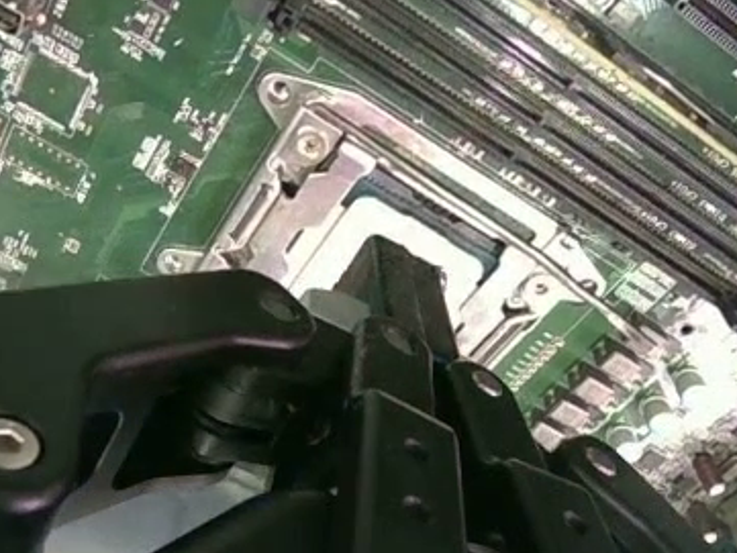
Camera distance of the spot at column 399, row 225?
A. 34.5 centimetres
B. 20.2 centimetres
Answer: B
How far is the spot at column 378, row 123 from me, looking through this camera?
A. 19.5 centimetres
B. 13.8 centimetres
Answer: A
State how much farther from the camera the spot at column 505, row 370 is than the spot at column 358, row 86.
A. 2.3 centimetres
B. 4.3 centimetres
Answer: B
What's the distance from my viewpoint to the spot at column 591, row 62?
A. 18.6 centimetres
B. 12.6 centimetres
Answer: A
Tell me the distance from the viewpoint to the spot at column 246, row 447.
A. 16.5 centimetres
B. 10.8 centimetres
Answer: B
